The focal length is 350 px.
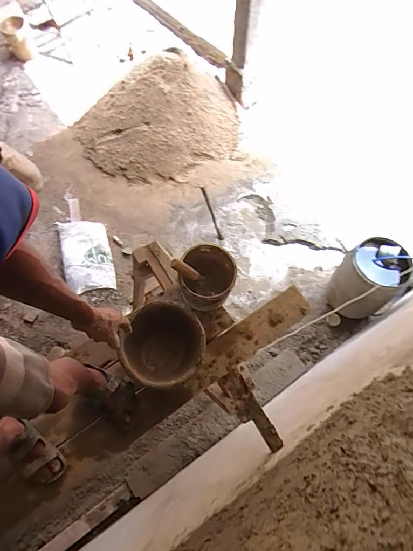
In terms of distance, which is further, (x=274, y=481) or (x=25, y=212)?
(x=274, y=481)

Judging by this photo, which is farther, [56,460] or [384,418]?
[56,460]

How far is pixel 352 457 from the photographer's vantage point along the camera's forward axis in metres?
0.68

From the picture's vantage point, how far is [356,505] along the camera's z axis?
516 mm

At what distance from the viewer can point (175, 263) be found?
1058 millimetres

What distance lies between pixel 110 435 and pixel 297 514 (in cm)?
65.8

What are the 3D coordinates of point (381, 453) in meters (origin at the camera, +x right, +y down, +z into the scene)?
(0.294, 0.299, 0.596)

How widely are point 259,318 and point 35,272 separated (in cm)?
85.7

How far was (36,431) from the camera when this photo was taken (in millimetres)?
1089

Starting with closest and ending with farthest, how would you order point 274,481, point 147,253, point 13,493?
point 274,481
point 13,493
point 147,253

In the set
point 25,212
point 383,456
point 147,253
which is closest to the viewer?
point 25,212

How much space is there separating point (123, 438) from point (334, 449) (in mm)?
635

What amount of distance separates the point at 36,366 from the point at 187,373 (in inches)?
17.78

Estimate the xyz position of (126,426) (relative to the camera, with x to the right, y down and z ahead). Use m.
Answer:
(-0.249, 0.468, 1.101)

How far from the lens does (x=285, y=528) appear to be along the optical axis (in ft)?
2.02

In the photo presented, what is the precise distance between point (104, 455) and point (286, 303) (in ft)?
2.52

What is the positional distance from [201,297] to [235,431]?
202.4 cm

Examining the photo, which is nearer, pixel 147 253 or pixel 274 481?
pixel 274 481

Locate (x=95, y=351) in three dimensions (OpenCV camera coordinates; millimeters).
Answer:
(-376, 256, 1197)

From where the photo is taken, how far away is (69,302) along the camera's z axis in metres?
0.59

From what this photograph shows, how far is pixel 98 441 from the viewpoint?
1.10m

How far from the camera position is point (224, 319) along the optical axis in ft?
4.09

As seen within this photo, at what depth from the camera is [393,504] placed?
458 mm
